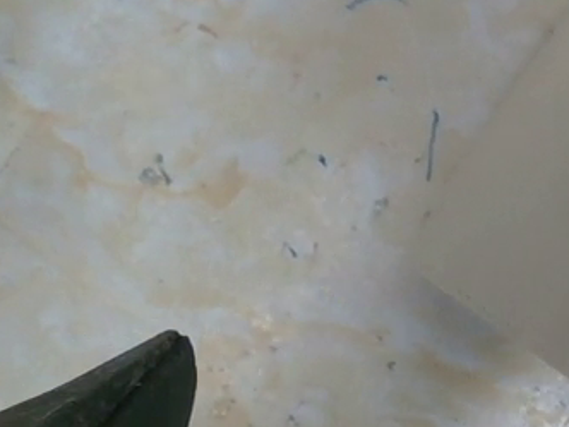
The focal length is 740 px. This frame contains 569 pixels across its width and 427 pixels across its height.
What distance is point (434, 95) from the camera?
25.5 centimetres

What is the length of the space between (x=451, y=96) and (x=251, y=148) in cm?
7.4

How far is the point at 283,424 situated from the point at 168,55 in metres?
0.139

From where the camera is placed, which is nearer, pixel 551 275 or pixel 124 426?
pixel 124 426

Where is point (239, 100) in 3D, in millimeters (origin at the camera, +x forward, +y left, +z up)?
(274, 15, 40)

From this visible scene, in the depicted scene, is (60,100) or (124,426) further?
(60,100)

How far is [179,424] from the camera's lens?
143mm

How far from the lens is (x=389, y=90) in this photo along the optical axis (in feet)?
0.851

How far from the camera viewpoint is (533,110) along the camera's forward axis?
23.1 cm

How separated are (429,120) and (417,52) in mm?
24

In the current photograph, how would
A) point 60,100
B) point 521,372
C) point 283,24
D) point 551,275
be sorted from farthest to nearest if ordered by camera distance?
point 60,100, point 283,24, point 521,372, point 551,275

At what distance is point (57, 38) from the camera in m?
0.292

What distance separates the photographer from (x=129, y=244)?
0.937ft

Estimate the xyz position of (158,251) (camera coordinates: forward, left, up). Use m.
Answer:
(0.283, 0.044, -0.014)

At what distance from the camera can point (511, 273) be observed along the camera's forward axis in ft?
0.751

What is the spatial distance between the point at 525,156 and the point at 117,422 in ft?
0.527

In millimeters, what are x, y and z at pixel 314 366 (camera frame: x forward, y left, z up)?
(267, -11, -55)

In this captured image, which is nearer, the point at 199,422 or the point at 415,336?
the point at 415,336

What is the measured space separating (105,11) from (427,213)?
138 millimetres

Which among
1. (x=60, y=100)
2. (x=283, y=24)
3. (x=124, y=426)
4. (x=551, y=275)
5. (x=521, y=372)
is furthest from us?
(x=60, y=100)

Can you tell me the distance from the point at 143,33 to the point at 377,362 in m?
0.145

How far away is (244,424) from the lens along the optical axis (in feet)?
0.901

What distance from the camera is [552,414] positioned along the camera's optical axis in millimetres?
244
